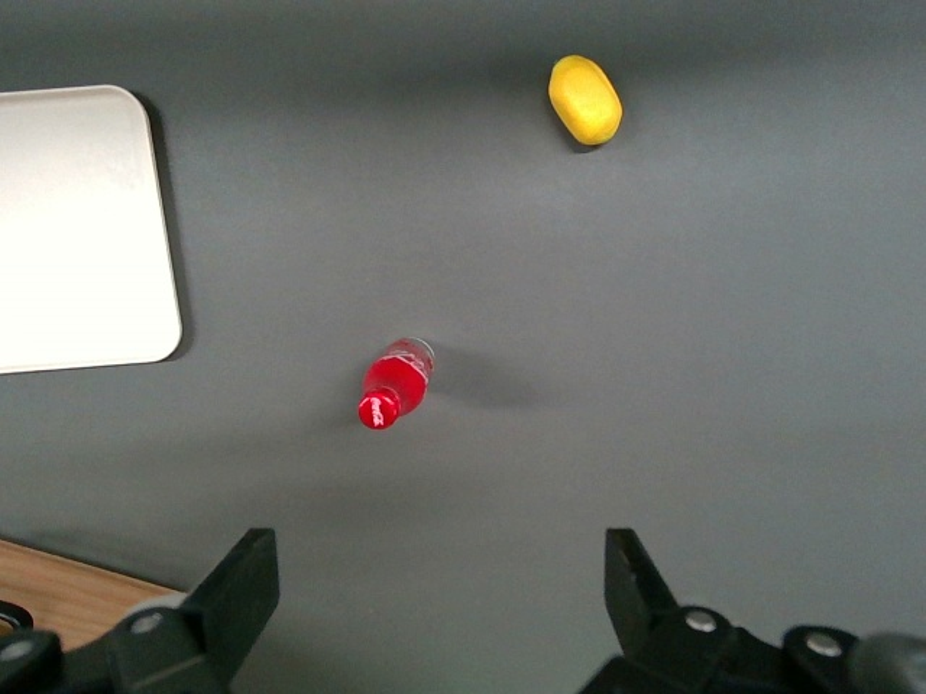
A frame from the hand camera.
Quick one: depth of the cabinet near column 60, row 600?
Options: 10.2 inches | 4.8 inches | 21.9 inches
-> 21.9 inches
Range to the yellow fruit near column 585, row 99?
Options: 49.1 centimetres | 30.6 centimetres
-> 49.1 centimetres
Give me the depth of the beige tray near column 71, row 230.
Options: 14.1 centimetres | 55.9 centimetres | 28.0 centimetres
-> 55.9 centimetres
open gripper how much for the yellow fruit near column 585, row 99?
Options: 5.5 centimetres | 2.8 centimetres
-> 5.5 centimetres
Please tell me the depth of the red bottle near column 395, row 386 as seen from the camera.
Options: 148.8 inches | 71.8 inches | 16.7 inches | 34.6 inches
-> 16.7 inches
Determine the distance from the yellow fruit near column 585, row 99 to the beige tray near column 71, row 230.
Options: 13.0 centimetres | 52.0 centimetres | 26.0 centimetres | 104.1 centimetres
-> 52.0 centimetres
